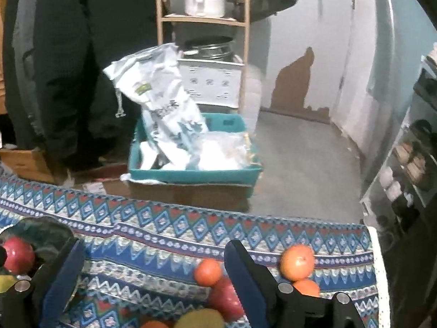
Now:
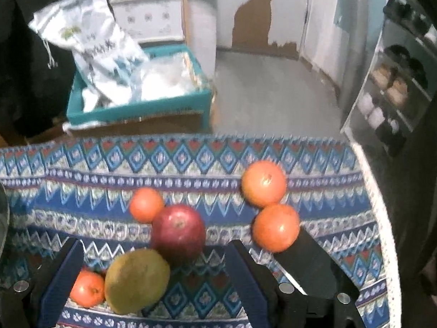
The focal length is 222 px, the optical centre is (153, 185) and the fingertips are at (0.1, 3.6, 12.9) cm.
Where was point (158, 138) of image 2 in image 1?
[219, 214]
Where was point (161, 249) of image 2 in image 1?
[220, 310]
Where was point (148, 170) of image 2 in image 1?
[208, 241]
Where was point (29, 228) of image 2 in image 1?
[99, 276]
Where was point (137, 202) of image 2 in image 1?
[202, 269]
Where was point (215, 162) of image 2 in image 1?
[262, 241]
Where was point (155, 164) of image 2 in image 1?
[214, 237]
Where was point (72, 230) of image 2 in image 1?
[141, 284]
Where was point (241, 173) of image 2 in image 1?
[280, 252]
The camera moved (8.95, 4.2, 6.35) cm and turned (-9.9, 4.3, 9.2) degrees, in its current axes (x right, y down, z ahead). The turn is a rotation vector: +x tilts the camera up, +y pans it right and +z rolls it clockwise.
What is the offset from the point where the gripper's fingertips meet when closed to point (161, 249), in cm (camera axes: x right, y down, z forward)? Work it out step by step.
Same point in image 1: (220, 310)
Lens distortion: too large to triangulate
Depth: about 24.7 cm
Right of the camera: about 0.9 cm
Down from the camera: about 7.3 cm
From the fingertips = (right, down, depth) - fingertips = (0.9, 7.3, 24.7) - (0.1, 3.6, 12.9) = (0.8, 3.7, 11.8) cm
Between the fingers? no
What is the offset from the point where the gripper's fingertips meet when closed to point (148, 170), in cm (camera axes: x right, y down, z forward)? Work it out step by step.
Same point in image 1: (208, 241)
Lens distortion: too large to triangulate
Depth: about 34.5 cm
Right of the camera = (x - centre x) * depth / focal length = (148 - 153) * 34.5 / 222 = -0.8 cm
Down from the camera = (y - centre y) * depth / focal length = (170 - 185) * 34.5 / 222 = -2.3 cm
From the fingertips = (right, down, depth) - fingertips = (-0.8, -2.3, 34.5) - (0.1, 3.6, 12.9) = (-0.9, -5.9, 21.6) cm
Between the fingers? no
